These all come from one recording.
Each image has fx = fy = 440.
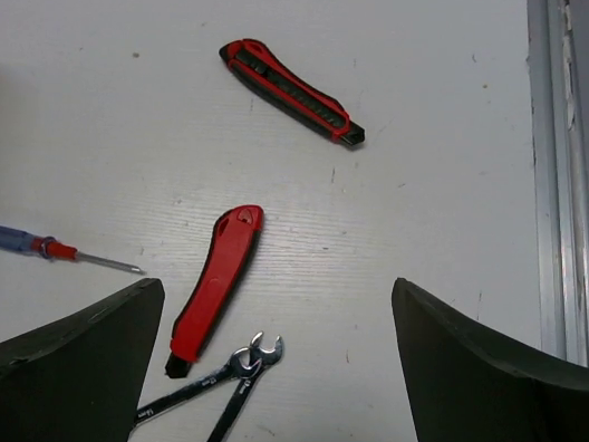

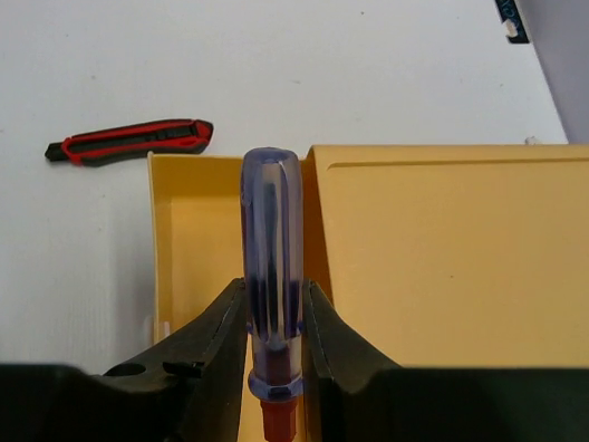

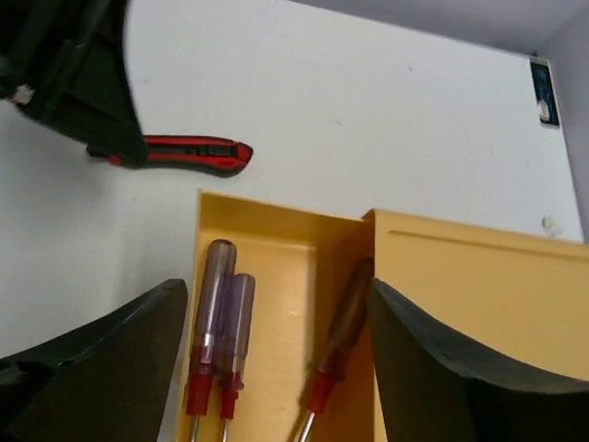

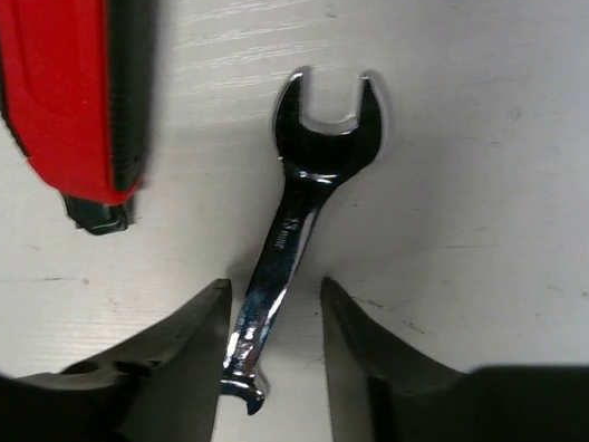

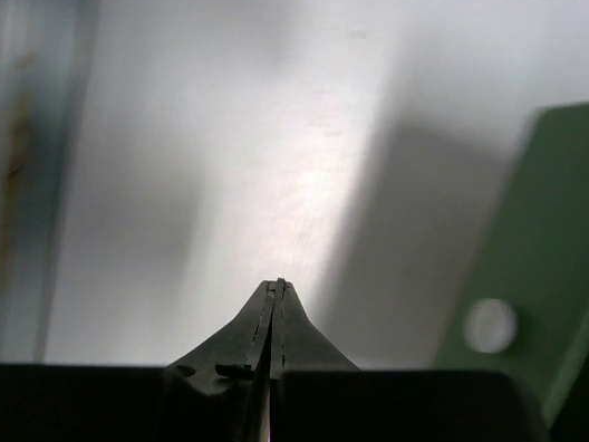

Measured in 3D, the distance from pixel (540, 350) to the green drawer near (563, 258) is 3.5 cm.
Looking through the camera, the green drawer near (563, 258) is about 15.9 cm away.
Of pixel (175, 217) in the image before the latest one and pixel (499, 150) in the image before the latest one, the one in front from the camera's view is pixel (499, 150) in the image before the latest one.
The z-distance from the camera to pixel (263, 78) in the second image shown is 50.7 cm.
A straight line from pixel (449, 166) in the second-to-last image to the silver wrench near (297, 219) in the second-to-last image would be 4.4 cm long.
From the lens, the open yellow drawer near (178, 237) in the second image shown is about 26.9 cm away.
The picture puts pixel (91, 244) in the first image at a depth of 39.3 cm.
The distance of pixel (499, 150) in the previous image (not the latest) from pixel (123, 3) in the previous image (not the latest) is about 9.4 cm.
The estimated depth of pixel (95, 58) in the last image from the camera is 22.1 cm.
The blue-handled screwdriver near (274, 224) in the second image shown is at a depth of 13.0 cm.
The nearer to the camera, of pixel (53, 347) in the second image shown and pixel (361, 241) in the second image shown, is pixel (361, 241) in the second image shown.
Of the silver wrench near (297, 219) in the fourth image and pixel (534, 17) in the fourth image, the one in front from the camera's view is pixel (534, 17) in the fourth image.
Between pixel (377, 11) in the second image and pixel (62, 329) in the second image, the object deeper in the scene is pixel (377, 11) in the second image.
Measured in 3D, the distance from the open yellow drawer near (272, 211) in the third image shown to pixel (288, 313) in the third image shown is 6.9 cm.
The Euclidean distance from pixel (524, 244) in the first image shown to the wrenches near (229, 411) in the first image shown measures 29.5 cm.
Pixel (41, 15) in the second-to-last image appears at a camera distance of 8.8 cm.
